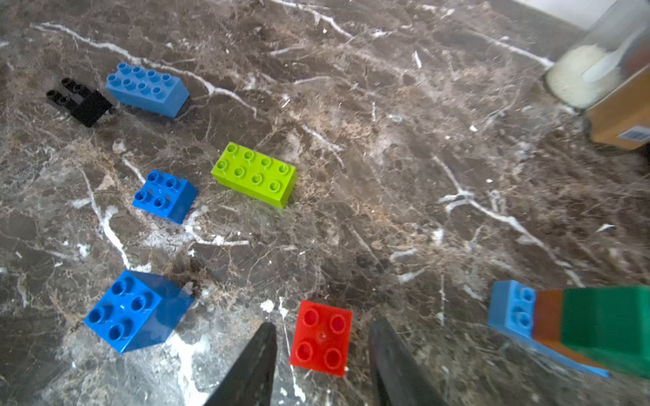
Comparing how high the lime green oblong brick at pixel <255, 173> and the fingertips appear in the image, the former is higher.
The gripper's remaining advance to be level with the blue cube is 2.7 cm.
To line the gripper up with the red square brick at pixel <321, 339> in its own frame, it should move 0.2 cm left and 3.8 cm down.
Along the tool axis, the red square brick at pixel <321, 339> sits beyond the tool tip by 2.2 cm.
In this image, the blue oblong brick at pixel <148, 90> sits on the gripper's left.
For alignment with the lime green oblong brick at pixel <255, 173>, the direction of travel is left.
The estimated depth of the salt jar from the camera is 22.7 cm.
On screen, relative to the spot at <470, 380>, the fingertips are higher.
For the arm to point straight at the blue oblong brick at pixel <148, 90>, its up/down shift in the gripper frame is 8.0 cm up.
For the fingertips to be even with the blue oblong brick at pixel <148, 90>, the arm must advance 17.6 cm.
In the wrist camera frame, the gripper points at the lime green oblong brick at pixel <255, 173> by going up.
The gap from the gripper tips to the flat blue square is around 16.4 cm.
